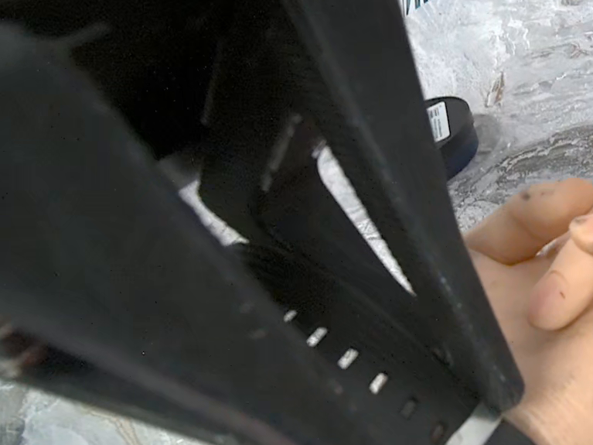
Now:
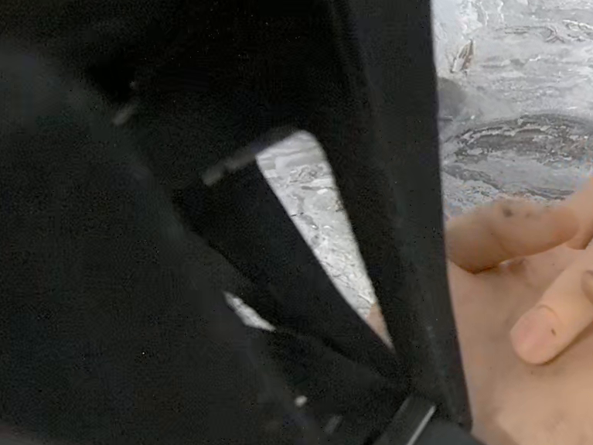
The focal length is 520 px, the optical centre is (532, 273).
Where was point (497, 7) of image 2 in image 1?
[523, 35]
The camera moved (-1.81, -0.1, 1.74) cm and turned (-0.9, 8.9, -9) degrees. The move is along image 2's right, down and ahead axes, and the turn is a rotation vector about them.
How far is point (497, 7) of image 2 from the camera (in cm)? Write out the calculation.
Same point in image 1: (523, 35)
Lens distortion: small, but non-square pixels can throw off triangulation
Estimated depth ≈ 44.8 cm
